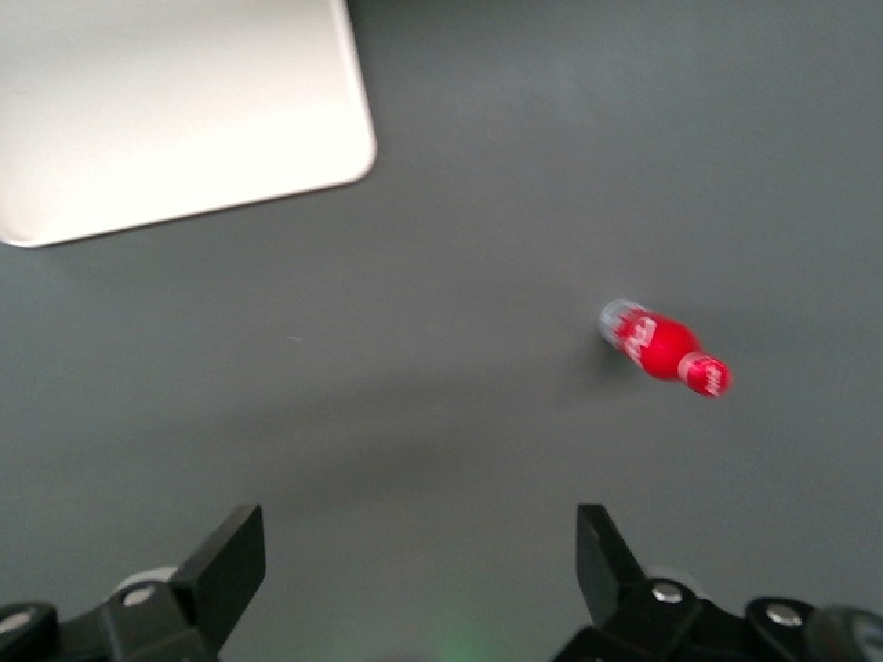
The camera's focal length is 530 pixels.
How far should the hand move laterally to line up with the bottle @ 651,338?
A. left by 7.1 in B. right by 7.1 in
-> B.
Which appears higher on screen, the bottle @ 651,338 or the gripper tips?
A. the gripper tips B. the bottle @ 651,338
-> B.
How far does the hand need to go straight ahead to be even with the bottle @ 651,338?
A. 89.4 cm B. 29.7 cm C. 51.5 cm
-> B.
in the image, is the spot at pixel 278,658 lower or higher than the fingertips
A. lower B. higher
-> A.
